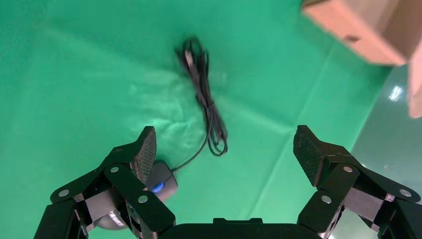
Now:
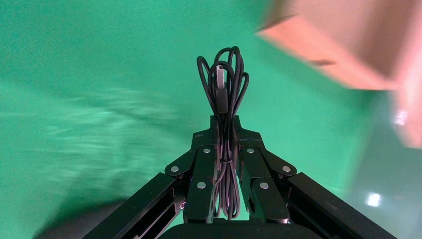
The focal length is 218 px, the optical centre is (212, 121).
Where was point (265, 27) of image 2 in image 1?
[306, 6]
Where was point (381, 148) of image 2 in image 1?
[387, 116]
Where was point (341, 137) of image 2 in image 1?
[355, 105]
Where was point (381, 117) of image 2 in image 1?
[390, 89]
